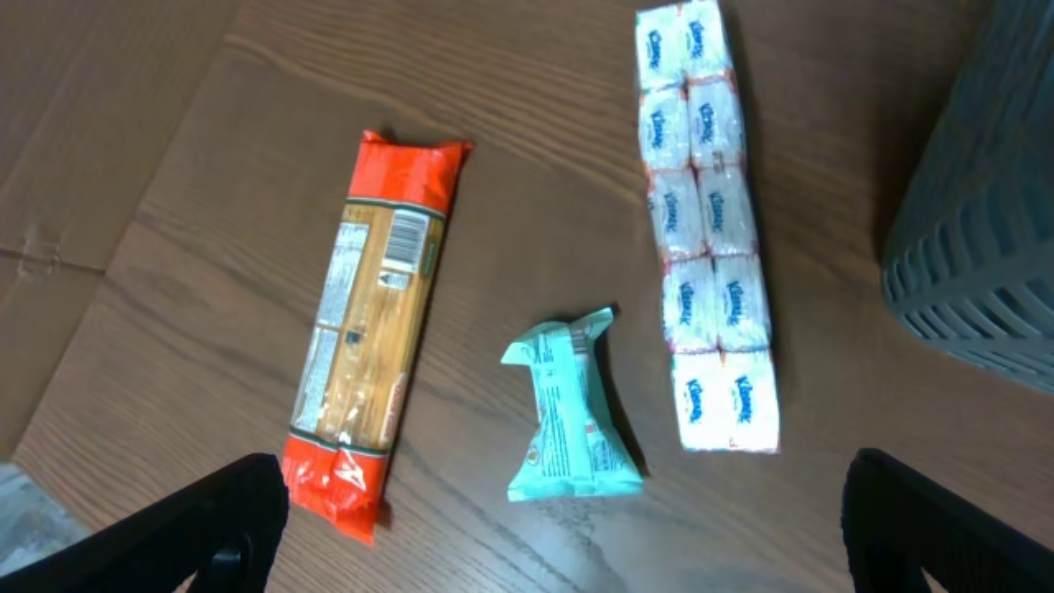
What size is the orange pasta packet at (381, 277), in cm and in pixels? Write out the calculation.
Physical size ≈ 27.5 cm
Edge pixels: (323, 515), (414, 148)
Apparent size = √((414 − 323)² + (515 − 148)²) = 378 px
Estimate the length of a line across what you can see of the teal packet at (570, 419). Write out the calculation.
Physical size ≈ 11.1 cm
Edge pixels: (565, 324), (575, 497)
Apparent size = √((575 − 565)² + (497 − 324)²) = 173 px
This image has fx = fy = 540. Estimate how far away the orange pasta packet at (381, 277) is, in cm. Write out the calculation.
Depth = focal length × physical size ÷ apparent size = 540 × 27.5 ÷ 378 = 39.3 cm
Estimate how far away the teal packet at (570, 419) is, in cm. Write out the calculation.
Depth = focal length × physical size ÷ apparent size = 540 × 11.1 ÷ 173 = 34.6 cm
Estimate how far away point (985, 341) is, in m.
0.223
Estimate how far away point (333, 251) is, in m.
0.416
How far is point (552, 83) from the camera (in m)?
0.421
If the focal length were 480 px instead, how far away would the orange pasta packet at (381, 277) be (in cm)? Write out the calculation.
Depth = focal length × physical size ÷ apparent size = 480 × 27.5 ÷ 378 = 34.9 cm
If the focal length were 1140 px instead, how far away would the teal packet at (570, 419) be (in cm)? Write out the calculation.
Depth = focal length × physical size ÷ apparent size = 1140 × 11.1 ÷ 173 = 73.1 cm
